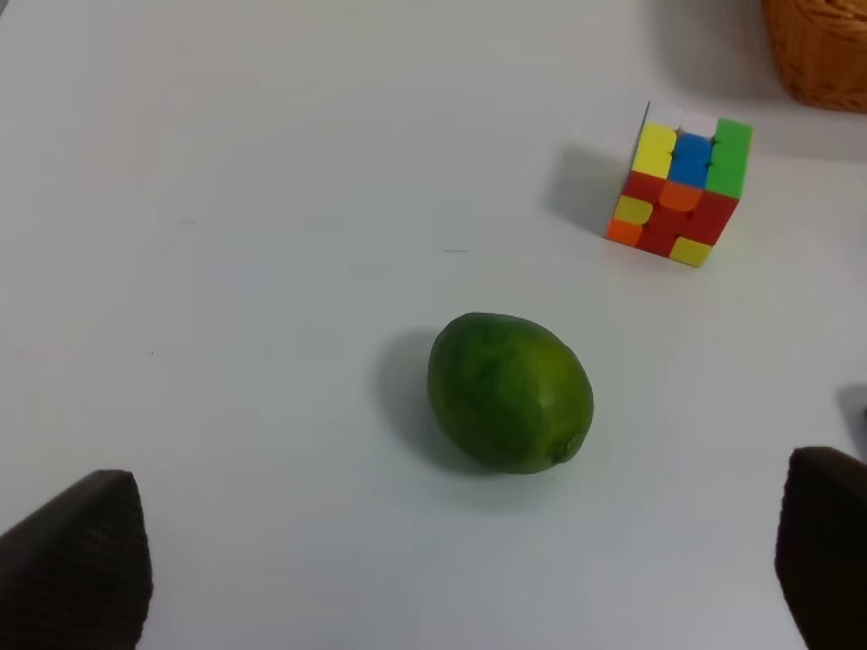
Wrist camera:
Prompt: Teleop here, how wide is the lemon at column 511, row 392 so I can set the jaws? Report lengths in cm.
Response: Approx. 5.4 cm

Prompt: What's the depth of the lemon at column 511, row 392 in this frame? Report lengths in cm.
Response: Approx. 25.3 cm

